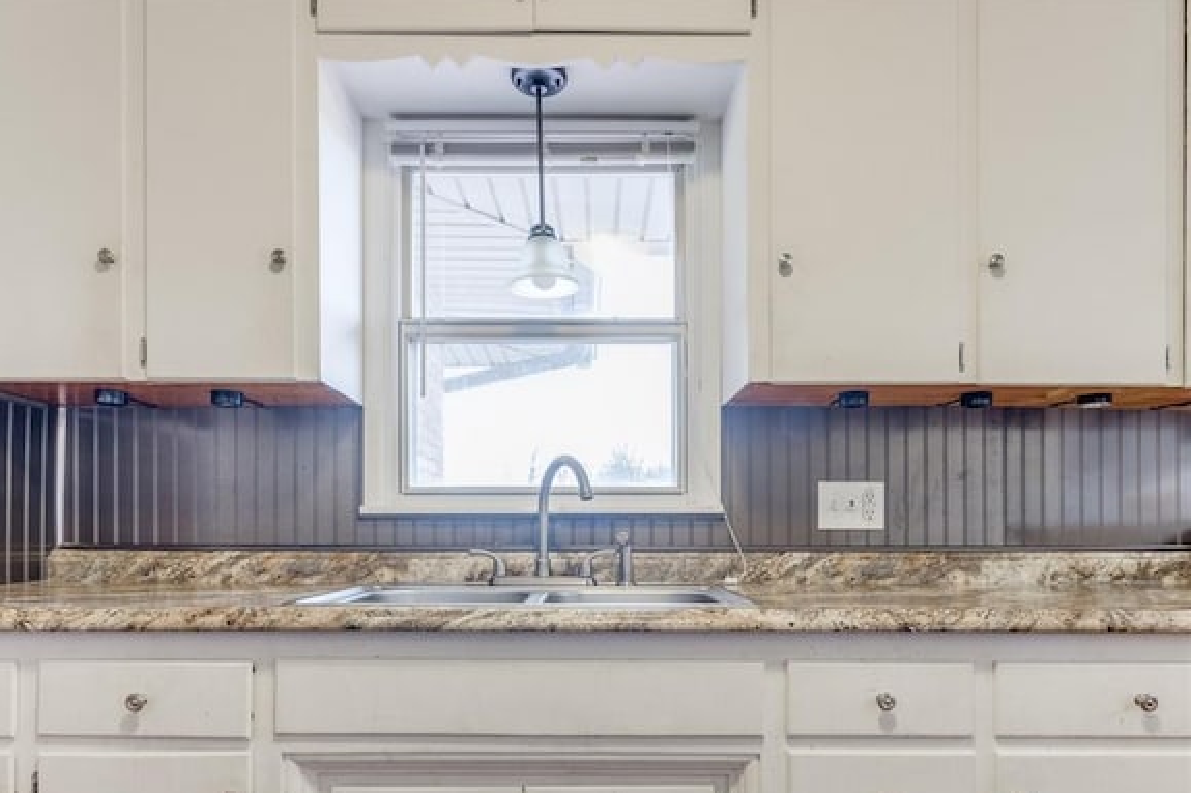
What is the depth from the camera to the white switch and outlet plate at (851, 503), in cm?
177.2
